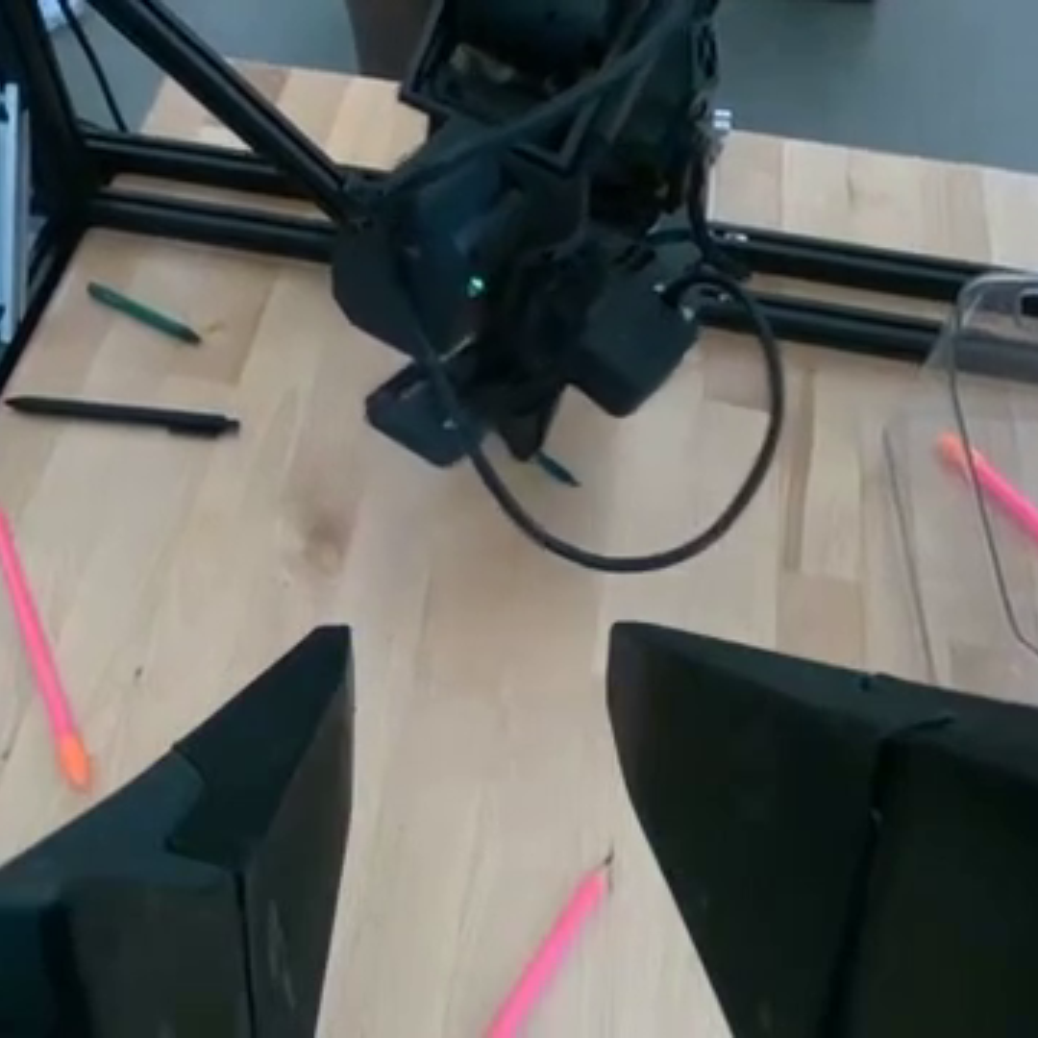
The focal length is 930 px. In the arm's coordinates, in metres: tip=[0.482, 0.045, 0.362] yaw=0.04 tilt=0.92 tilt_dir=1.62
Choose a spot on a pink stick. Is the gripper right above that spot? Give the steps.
Pink stick: pixel (537, 976)
Where the gripper would land: (437, 980)
Offset right in the image ≈ 0.046 m
Offset up in the image ≈ 0.002 m
Image right, in the arm's axes = (cos(yaw), sin(yaw)) = (cos(0.04), sin(0.04)) = (0.999, 0.040)
Image up, in the arm's axes = (-sin(yaw), cos(yaw)) = (-0.040, 0.999)
Move = offset right · image right + offset up · image up = 0.046 · (0.999, 0.040) + 0.002 · (-0.040, 0.999) = (0.046, 0.004) m
Goal = tip + move = (0.482, 0.045) + (0.046, 0.004) = (0.528, 0.049) m
Length of the move = √(0.046² + 0.004²) = 0.046 m
Lined up (within 0.02 m)? 0.046 ≥ 0.02, so no
